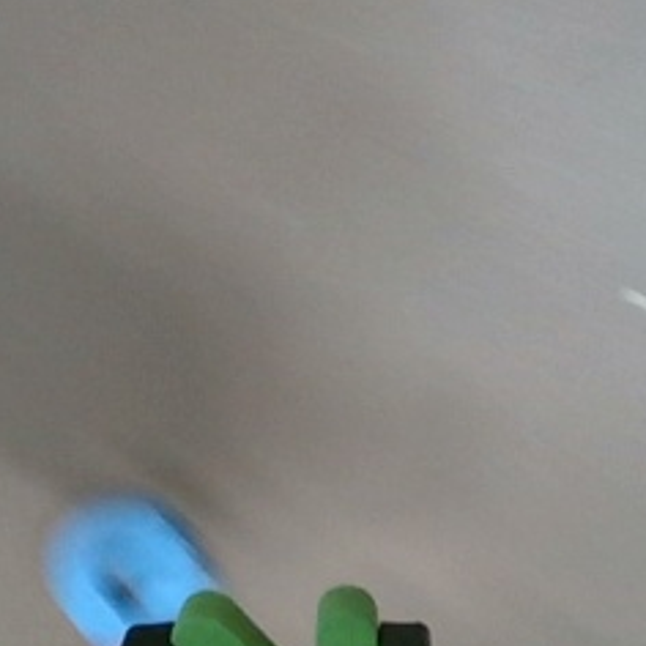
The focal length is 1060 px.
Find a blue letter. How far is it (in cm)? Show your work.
Position in the image: (121, 567)
Edge pixels: (58, 607), (184, 524)
Span in the image = sqrt((184 - 58)^2 + (607 - 524)^2) = 151 px
Physical span: about 3.3 cm
Depth = focal length * physical span / span in the image = 1060 * 3.3 / 151 = 23.2 cm
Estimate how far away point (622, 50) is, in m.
0.20
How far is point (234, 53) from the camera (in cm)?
20.2
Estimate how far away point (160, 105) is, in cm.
20.5
